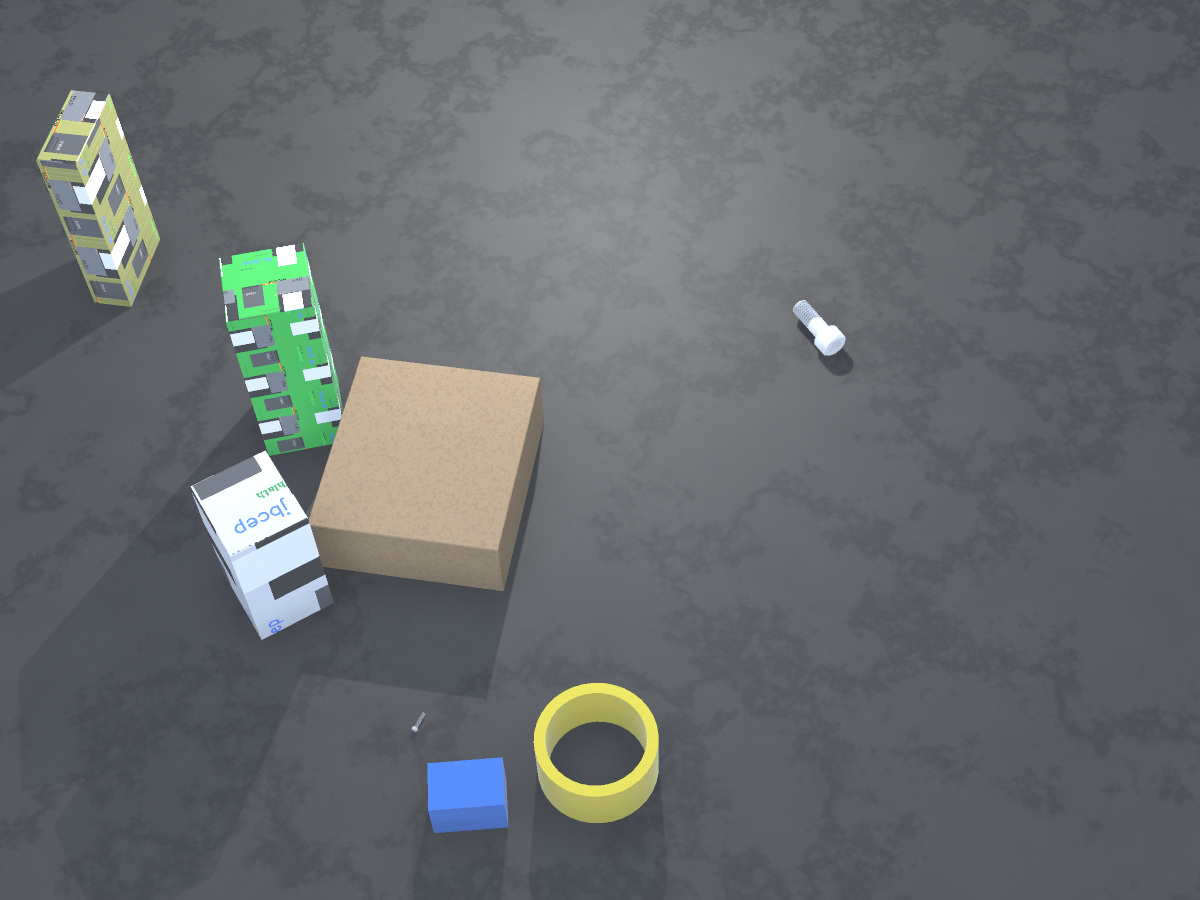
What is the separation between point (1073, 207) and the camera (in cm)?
166.4

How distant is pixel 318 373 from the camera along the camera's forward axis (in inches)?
57.01

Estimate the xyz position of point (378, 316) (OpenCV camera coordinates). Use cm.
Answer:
(-20.4, -12.3, 161.2)

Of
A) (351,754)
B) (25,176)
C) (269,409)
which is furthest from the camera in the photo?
(25,176)

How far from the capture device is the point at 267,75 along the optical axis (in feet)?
5.921

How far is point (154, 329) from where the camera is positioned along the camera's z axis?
5.287ft

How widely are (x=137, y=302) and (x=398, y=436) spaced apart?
13.49 inches

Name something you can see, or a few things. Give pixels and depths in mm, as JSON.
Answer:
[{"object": "bolt", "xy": [820, 329], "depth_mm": 1562}]

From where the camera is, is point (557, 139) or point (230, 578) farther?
point (557, 139)

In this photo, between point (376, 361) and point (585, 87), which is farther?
point (585, 87)

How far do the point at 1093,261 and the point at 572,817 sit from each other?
72.6cm

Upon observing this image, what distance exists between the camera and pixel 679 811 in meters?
1.321

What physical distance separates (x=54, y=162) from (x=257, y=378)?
261mm

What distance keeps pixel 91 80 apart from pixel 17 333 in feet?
1.105

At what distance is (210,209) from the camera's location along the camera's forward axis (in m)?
1.697

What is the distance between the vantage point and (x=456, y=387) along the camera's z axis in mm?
1481

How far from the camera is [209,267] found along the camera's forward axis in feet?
5.425

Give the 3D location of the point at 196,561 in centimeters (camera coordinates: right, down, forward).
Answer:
(-33.8, 9.3, 146.3)
